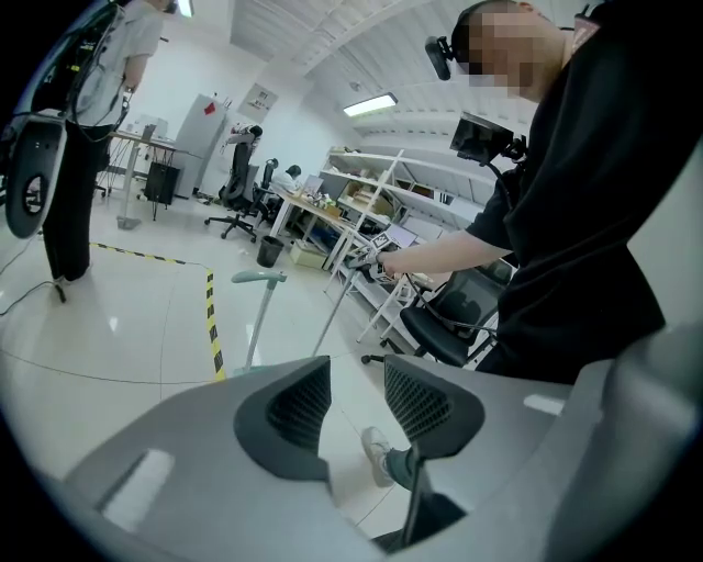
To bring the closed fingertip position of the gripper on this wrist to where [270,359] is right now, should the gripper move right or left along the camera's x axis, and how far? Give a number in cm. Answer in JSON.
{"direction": "left", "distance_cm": 47.2}

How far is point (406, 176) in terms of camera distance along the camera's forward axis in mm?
2203

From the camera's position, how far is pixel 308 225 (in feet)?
10.07

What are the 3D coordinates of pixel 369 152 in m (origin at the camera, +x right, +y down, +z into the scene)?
(0.320, -2.768, 3.064)

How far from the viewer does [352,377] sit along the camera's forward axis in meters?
1.02

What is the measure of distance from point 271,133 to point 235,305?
9.735ft

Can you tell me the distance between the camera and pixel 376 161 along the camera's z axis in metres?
2.29

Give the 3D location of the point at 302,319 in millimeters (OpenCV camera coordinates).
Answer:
(-408, 313, 1251)

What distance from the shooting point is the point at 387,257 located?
0.52 m

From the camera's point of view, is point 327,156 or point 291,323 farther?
point 327,156

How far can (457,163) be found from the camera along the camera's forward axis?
1.92 meters

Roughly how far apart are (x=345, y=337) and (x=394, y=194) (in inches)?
77.42

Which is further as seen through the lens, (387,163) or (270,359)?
(387,163)

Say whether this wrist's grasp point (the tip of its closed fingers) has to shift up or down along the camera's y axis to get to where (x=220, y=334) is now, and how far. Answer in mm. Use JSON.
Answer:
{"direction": "down", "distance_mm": 243}

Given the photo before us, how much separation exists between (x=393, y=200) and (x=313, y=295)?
1.79 metres

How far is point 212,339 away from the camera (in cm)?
68.6

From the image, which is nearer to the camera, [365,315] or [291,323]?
[291,323]

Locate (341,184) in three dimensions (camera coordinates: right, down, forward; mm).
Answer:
(-194, -1354, 2170)

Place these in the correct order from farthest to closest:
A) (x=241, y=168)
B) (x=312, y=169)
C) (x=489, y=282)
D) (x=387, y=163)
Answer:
1. (x=312, y=169)
2. (x=387, y=163)
3. (x=241, y=168)
4. (x=489, y=282)

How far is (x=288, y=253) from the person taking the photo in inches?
86.18

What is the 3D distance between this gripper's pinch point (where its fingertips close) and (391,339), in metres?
1.69

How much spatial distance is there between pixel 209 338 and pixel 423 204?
2.30 meters

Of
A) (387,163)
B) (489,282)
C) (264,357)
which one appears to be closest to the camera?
(264,357)

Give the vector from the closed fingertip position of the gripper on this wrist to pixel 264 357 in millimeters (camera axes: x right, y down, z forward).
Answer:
(-506, 372, 692)

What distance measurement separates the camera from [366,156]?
2.26m

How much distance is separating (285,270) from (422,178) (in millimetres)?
2180

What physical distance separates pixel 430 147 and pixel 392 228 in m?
1.83
